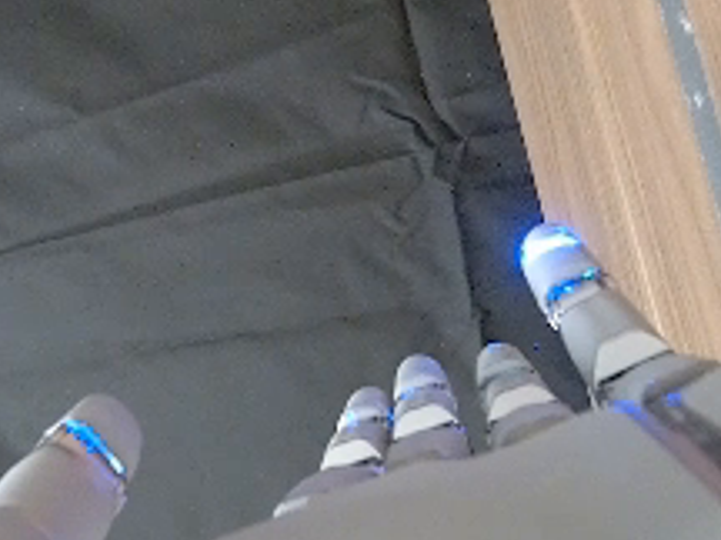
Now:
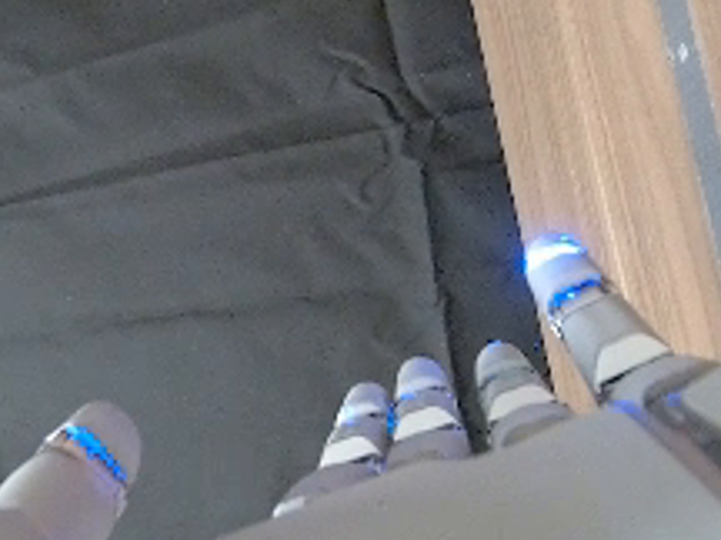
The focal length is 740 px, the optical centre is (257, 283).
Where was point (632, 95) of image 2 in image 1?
[653, 131]
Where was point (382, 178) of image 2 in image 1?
[414, 200]
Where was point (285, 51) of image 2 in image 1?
[317, 83]
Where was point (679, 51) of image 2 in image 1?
[694, 97]
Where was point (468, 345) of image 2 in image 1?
hidden
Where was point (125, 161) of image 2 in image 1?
[168, 193]
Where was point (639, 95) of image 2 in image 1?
[660, 132]
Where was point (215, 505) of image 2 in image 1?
[264, 518]
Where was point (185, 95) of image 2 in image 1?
[223, 128]
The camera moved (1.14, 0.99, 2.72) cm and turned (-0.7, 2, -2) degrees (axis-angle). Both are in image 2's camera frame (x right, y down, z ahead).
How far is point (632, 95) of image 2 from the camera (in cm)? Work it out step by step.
In image 1: (653, 131)
Lens distortion: small, but non-square pixels can throw off triangulation
Depth ≈ 26.8 cm
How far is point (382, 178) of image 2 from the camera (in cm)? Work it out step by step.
In image 1: (414, 200)
Lens distortion: small, but non-square pixels can throw off triangulation
Depth ≈ 55.0 cm
